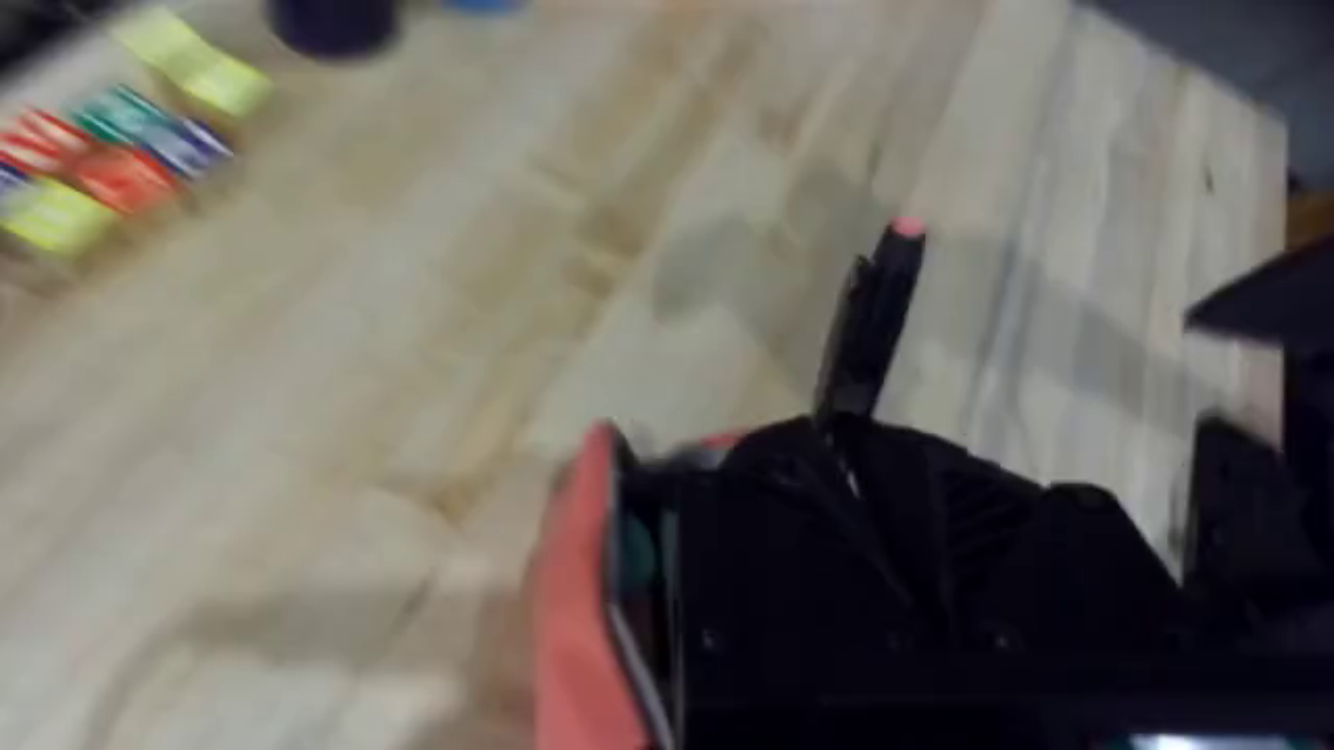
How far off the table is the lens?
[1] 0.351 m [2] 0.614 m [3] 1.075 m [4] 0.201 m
[1]

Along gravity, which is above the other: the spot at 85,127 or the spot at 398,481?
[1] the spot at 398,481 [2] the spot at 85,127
[2]

